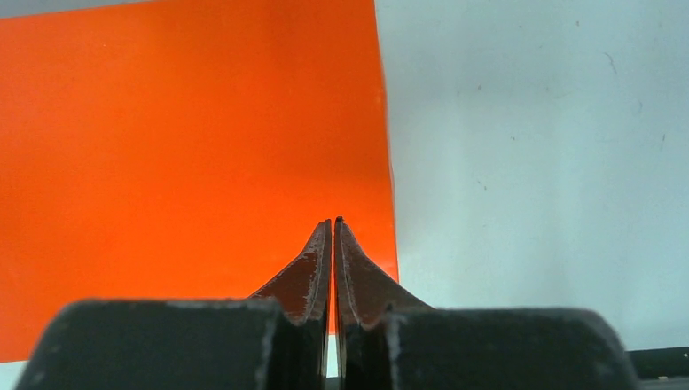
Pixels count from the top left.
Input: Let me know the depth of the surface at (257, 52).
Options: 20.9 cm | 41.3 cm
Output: 20.9 cm
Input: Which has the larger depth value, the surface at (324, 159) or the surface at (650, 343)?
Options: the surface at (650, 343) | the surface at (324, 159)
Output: the surface at (650, 343)
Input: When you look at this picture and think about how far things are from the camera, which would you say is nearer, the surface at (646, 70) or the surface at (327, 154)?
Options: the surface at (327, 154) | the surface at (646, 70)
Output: the surface at (327, 154)
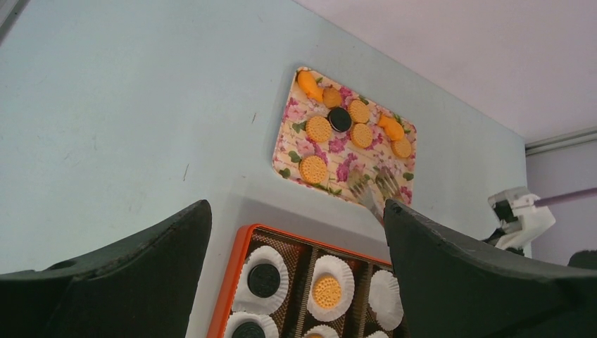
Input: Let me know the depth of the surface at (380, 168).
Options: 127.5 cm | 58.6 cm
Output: 58.6 cm
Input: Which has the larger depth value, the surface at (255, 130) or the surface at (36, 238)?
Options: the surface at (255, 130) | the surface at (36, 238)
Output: the surface at (255, 130)
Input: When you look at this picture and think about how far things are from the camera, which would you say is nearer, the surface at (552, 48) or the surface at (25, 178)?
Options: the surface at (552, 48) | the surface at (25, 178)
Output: the surface at (25, 178)
